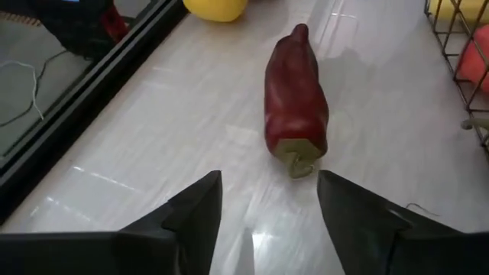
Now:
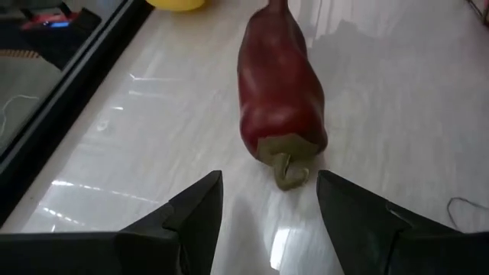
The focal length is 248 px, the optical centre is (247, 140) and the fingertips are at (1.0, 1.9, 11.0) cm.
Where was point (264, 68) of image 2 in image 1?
[287, 86]
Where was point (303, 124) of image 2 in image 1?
[312, 133]
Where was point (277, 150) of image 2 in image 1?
[291, 149]
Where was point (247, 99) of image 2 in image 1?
[271, 109]
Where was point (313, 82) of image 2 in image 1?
[322, 104]
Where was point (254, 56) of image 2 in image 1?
[279, 76]
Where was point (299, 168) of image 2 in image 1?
[306, 165]
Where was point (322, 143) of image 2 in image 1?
[324, 149]
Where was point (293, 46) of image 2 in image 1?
[310, 72]
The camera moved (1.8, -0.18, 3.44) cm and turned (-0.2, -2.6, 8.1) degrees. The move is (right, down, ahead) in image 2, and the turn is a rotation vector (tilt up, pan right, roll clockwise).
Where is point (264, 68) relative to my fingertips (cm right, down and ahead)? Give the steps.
In image 1: (287, 86)
Lens distortion: small
With the camera's turn undone = (287, 86) rotated by (0.2, 2.6, -8.1) degrees = (290, 79)
Shift in x = 290 - 264 = 26 px
Pixels from centre = 290 - 247 = 43 px
Depth = (focal length * move right - pixels from centre * move ahead) / shift = (248 * 1.8 - 43 * 3.44) / 26 = (446.4 - 147.92) / 26 = 298.48 / 26 = 11.5 cm
Right of the camera = (x - centre x) * depth / focal length = (264 - 247) * 11.5 / 248 = 0.8 cm
Down from the camera = (y - centre y) * depth / focal length = (68 - 140) * 11.5 / 248 = -3.3 cm
From the fingertips = (right, down, depth) - fingertips = (0.8, -3.3, 11.5) - (1.0, 1.9, 11.0) = (-0.2, -5.2, 0.5) cm
Between the fingers? no
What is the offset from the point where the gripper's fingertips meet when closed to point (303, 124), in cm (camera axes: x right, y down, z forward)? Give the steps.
In image 1: (312, 133)
Lens distortion: small
With the camera's turn undone = (312, 133) rotated by (0.2, 2.6, -8.1) degrees = (322, 122)
Shift in x = 322 - 303 = 19 px
Pixels from centre = 322 - 247 = 75 px
Depth = (focal length * move right - pixels from centre * move ahead) / shift = (248 * 1.8 - 75 * 3.44) / 19 = (446.4 - 258) / 19 = 188.4 / 19 = 9.9 cm
Right of the camera = (x - centre x) * depth / focal length = (303 - 247) * 9.9 / 248 = 2.2 cm
Down from the camera = (y - centre y) * depth / focal length = (124 - 140) * 9.9 / 248 = -0.6 cm
From the fingertips = (right, down, depth) - fingertips = (2.2, -0.6, 9.9) - (1.0, 1.9, 11.0) = (1.2, -2.5, -1.1) cm
Between the fingers? no
